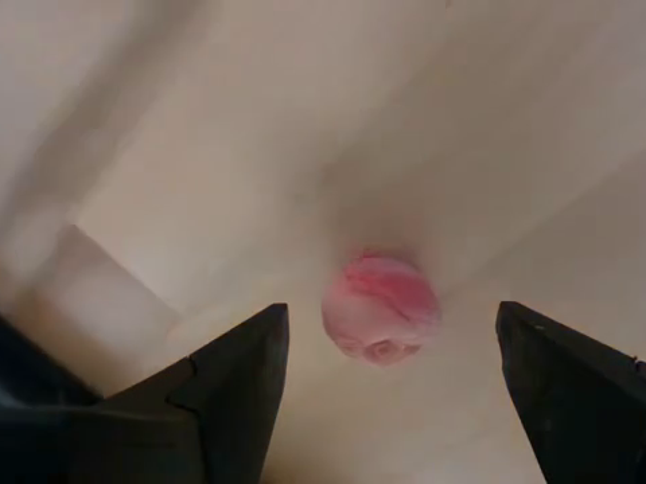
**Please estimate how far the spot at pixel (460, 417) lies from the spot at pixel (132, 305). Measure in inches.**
About 4 inches

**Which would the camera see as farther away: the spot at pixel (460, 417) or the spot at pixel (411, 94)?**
The spot at pixel (460, 417)

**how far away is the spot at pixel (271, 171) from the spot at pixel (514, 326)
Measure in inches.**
About 3 inches

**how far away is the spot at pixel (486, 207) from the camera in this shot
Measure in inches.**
About 4 inches

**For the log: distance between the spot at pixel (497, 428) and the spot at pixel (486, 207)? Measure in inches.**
About 3 inches

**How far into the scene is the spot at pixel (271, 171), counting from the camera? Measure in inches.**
About 4 inches

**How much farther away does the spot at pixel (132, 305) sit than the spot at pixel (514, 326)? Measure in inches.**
About 2 inches

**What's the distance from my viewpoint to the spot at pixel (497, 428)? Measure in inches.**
About 5 inches

